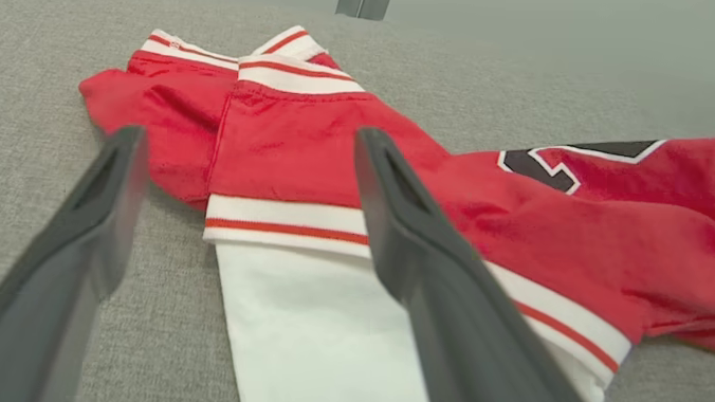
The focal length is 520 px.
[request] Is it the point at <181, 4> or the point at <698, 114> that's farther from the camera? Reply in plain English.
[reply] The point at <698, 114> is more distant.
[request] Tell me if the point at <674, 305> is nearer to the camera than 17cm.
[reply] no
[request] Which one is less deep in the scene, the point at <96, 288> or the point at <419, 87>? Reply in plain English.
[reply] The point at <96, 288> sits closer.
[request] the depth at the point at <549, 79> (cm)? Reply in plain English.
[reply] Depth: 41.7cm.
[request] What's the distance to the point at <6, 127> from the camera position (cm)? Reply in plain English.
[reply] Approximately 22.5cm.
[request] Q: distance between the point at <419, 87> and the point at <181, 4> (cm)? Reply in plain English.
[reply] About 19.0cm.
